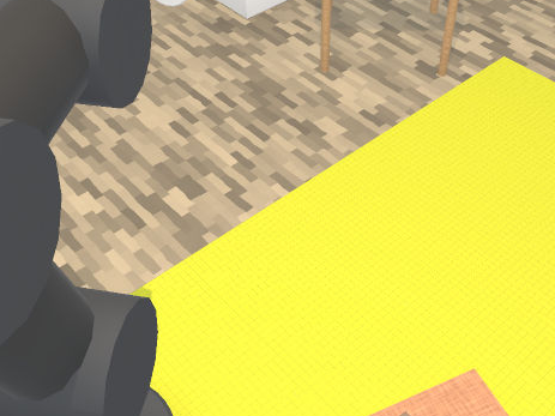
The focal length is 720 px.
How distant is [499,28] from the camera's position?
8.136 ft

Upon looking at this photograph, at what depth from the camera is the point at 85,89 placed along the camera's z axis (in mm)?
537

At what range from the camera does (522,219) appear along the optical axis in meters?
0.898

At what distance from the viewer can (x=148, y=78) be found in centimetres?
232.2

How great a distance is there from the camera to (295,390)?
0.746 m

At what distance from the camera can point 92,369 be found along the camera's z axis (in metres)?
0.507

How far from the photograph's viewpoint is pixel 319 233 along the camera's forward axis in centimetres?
89.1

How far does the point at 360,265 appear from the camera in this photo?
0.855m

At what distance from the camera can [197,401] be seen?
2.429 feet
